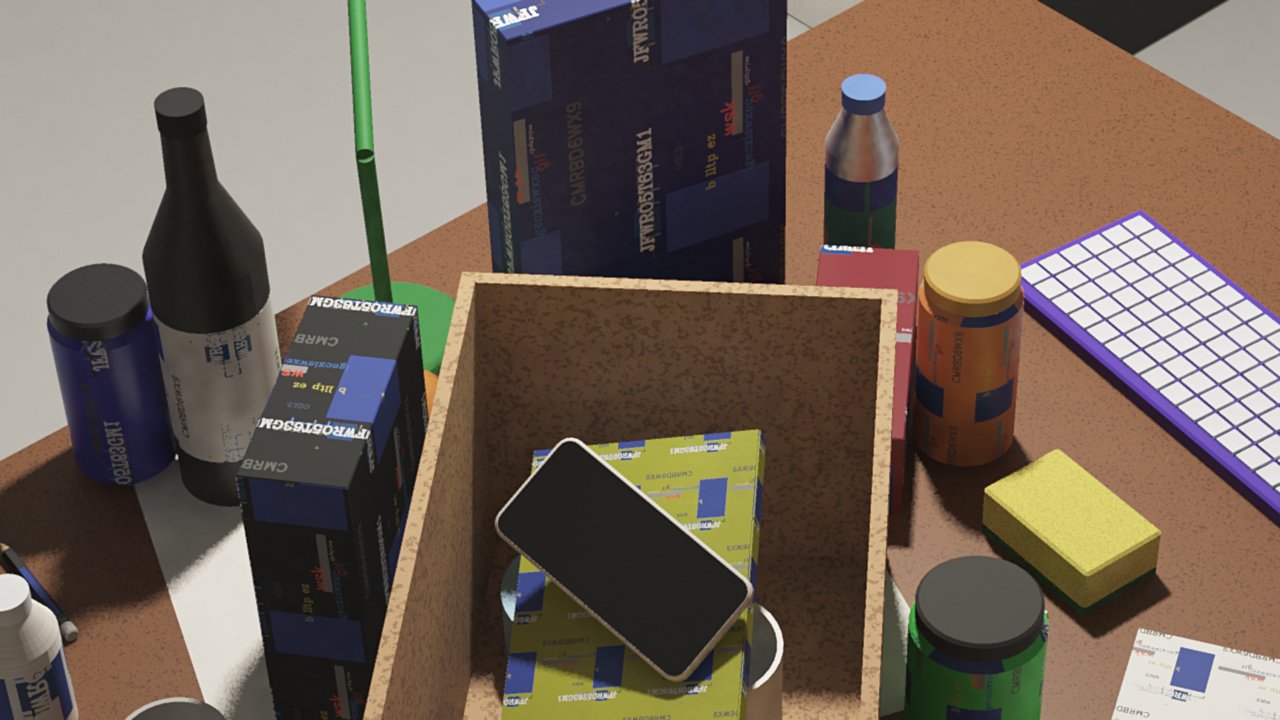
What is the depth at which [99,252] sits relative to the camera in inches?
126.32

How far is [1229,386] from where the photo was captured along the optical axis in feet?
6.432

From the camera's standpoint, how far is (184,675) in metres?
1.812

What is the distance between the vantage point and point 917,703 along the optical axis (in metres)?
1.701

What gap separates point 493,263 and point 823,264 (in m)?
0.227

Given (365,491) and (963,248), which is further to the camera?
(963,248)

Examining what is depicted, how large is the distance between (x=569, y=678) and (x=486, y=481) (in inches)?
8.46

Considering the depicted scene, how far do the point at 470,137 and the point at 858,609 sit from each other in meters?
1.603

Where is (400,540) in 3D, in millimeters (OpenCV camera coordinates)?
(-144, 109, 1764)

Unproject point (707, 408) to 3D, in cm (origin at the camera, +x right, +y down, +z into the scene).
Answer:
(4.1, 3.0, 179.5)

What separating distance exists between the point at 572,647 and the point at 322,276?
5.107 ft

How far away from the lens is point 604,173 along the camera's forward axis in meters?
1.941

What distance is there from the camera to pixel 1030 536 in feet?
6.035

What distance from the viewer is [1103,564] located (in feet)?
5.939

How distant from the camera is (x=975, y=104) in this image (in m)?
2.234

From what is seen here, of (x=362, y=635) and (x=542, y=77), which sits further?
(x=542, y=77)

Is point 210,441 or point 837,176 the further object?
point 837,176
